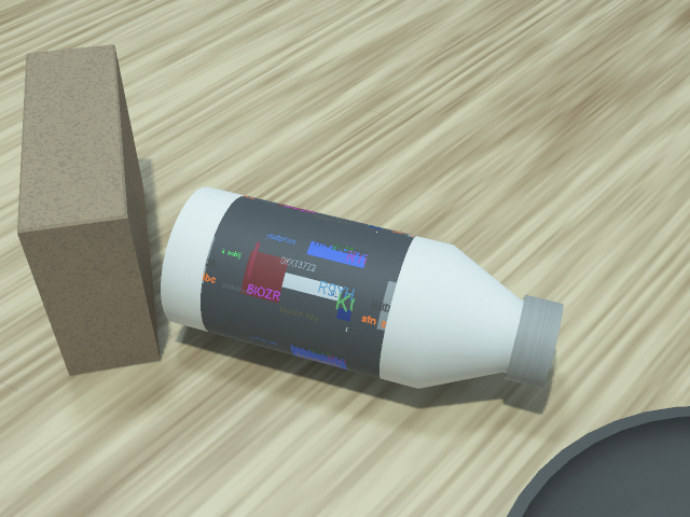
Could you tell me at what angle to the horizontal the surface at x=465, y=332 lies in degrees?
approx. 52 degrees
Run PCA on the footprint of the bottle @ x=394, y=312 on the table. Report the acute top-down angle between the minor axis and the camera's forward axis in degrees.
approx. 18 degrees
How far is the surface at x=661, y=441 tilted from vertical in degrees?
approx. 49 degrees
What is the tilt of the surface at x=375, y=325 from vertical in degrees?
approx. 33 degrees
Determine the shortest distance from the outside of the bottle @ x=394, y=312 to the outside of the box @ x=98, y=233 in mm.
approx. 4mm
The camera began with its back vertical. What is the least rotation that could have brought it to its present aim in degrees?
approx. 47 degrees
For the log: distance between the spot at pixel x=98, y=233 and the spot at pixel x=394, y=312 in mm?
approx. 96mm
